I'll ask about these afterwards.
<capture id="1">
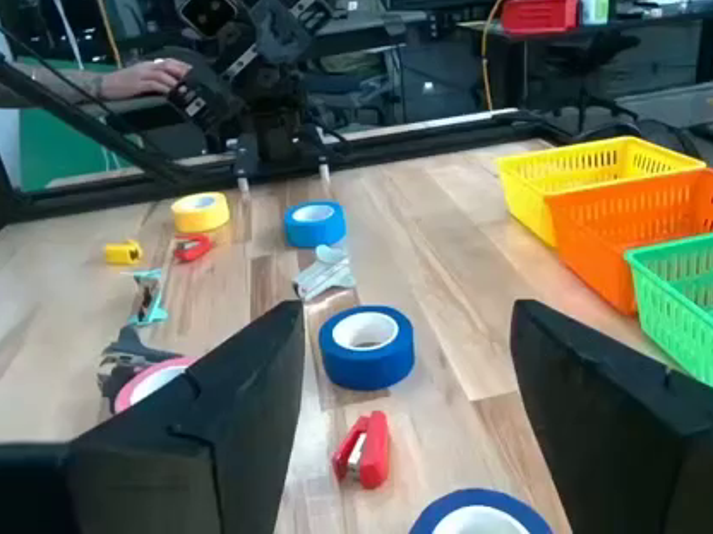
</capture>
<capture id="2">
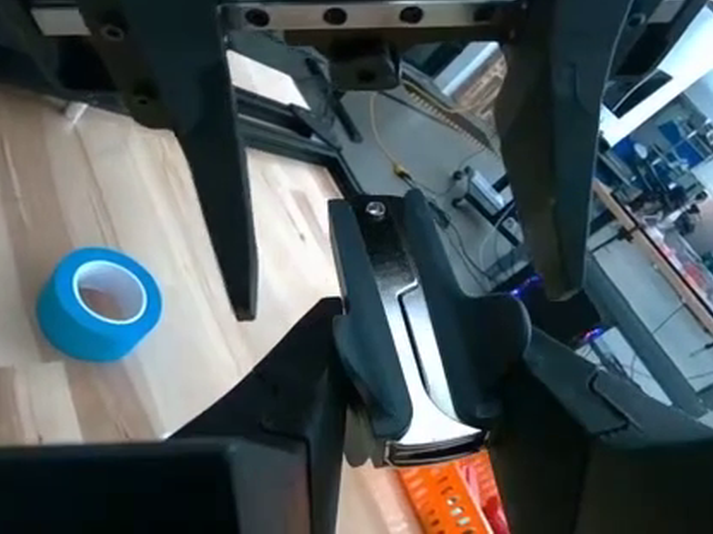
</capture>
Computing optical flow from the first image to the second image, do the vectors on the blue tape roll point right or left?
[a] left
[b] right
a
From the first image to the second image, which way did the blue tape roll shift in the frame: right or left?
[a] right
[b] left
b
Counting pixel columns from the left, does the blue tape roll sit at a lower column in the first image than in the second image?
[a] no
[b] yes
a
